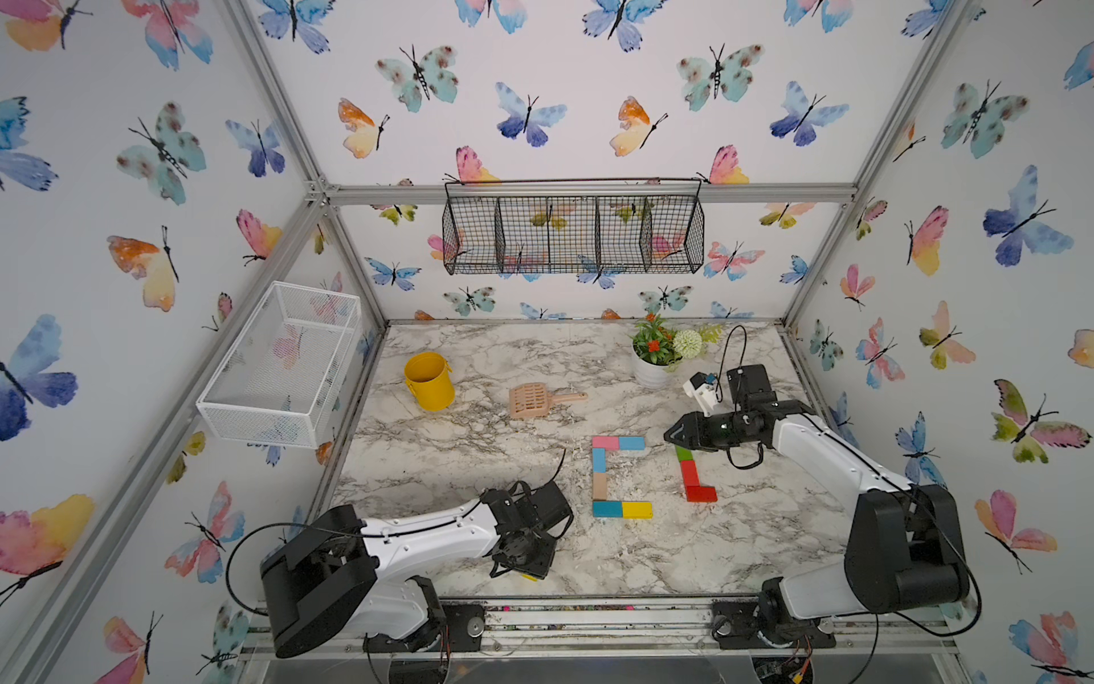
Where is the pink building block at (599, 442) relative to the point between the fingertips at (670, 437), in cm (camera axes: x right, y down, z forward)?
-13.6, 3.1, 10.8
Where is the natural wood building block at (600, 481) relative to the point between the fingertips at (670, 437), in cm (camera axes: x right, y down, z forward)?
-13.8, 10.4, 5.2
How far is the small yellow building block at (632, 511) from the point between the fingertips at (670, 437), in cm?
17.2
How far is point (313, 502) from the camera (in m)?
0.954
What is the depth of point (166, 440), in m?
0.548
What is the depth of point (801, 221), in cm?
102.4
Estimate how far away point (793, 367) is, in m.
1.157
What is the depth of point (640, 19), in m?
0.737
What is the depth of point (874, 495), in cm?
45.6
